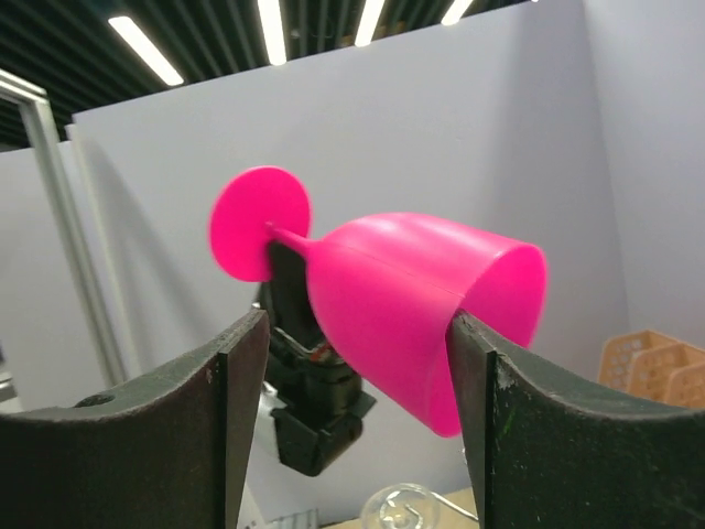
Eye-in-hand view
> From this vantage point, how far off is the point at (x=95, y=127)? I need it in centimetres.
Close to 85.0 cm.
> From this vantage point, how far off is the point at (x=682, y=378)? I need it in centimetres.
Close to 61.6 cm.
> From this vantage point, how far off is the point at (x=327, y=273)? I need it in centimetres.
Close to 18.5 cm.
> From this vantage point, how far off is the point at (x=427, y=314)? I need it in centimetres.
Close to 14.2 cm.
